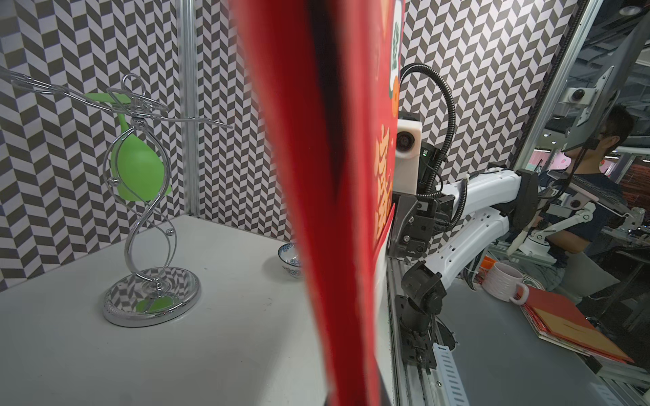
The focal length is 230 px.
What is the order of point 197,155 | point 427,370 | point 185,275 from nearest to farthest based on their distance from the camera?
point 427,370
point 185,275
point 197,155

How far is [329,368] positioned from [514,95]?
82.6 cm

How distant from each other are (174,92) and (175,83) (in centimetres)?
2.4

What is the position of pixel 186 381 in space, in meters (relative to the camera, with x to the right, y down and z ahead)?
(-0.238, 0.227, 0.337)

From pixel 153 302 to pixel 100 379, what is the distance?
0.397 ft

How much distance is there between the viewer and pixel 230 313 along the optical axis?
0.458 meters

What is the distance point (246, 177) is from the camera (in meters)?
0.780

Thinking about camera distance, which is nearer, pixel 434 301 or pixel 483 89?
pixel 434 301

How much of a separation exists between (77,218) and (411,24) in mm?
905

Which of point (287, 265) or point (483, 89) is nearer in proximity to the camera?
point (287, 265)

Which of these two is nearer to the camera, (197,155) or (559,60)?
(559,60)

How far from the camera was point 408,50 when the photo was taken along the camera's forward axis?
0.621 meters

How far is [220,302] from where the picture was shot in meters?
0.475

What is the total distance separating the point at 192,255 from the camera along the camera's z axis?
585 mm

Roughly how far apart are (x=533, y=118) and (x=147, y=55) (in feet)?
3.346

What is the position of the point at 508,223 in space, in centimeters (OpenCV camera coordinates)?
(33.3, 0.8, 46.8)

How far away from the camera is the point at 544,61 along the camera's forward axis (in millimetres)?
603

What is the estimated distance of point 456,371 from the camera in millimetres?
459

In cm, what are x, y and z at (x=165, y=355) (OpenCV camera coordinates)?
(-29.0, 20.4, 36.3)

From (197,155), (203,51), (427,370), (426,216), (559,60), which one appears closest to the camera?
(426,216)

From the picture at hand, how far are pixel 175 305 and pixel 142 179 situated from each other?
0.749 feet

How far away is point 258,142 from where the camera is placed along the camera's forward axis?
73.8cm

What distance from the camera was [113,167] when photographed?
36.6 centimetres
